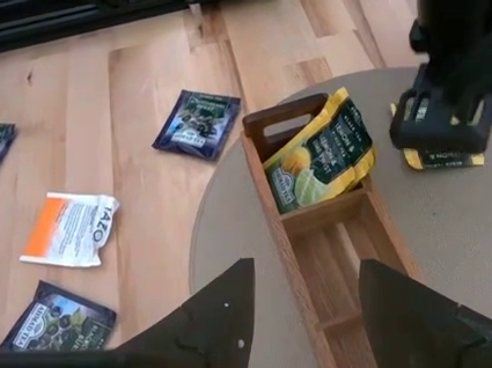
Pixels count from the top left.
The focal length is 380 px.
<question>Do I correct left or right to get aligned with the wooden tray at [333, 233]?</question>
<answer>right</answer>
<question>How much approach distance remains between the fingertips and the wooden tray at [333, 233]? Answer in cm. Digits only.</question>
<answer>17.8</answer>
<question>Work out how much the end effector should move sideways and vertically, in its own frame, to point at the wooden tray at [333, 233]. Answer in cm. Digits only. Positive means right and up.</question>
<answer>[3.5, -6.6]</answer>
